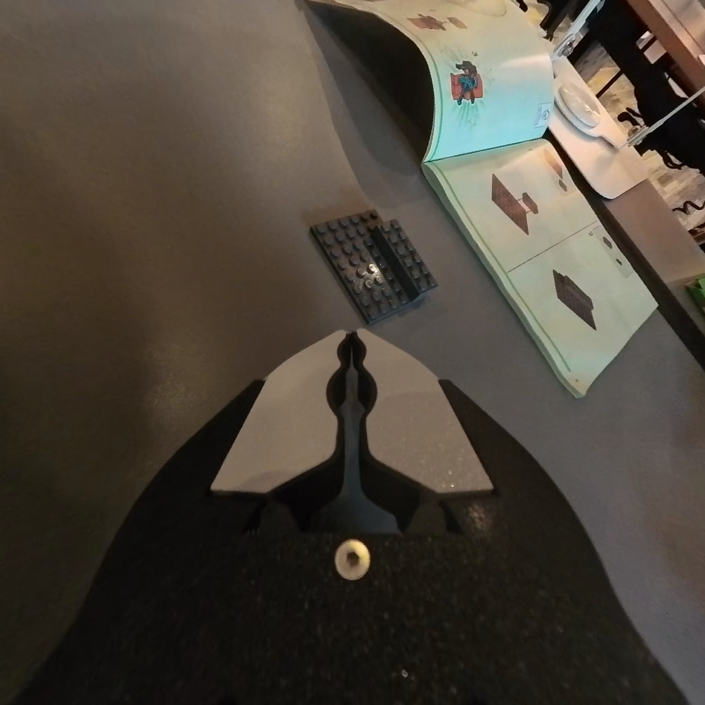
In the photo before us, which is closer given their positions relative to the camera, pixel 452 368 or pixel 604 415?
pixel 452 368

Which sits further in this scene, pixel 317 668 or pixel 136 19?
pixel 136 19

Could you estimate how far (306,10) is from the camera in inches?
9.05

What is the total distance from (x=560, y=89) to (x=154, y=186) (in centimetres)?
45.2

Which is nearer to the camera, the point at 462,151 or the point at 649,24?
the point at 462,151

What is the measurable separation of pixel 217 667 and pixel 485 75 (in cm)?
32.3

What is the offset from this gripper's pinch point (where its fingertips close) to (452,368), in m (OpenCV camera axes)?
(0.060, 0.018, 0.032)

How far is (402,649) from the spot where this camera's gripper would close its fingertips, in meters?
0.115

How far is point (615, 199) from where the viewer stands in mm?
327

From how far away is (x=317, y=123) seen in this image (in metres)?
0.197

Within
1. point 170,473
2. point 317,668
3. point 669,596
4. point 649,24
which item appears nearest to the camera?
point 317,668

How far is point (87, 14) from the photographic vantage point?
0.160 meters

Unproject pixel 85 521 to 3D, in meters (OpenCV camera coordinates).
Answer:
(-0.090, 0.057, 0.100)

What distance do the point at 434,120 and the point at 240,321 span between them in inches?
7.30

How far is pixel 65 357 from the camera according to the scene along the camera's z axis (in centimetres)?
11.2

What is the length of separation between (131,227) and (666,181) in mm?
3635

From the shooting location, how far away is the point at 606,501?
0.187m

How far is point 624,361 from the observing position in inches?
9.41

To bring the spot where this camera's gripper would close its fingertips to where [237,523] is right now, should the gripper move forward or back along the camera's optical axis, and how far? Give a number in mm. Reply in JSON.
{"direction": "back", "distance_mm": 86}

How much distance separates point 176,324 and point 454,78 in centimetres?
23.4

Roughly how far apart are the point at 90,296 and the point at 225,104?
0.138 m

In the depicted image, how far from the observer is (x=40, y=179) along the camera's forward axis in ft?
0.417

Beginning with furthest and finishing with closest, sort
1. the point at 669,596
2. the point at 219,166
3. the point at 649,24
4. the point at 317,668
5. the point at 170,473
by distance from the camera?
the point at 649,24 > the point at 669,596 > the point at 219,166 > the point at 170,473 > the point at 317,668

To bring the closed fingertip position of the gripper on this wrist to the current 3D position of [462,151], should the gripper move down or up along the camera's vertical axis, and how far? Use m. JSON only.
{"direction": "up", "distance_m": 0.150}

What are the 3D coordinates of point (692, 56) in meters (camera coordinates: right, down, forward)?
(1.058, -0.921, 0.921)

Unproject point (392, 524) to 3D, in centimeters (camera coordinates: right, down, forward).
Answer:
(1.8, 7.9, 13.6)

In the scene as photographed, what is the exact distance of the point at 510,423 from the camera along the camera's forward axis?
17.9cm
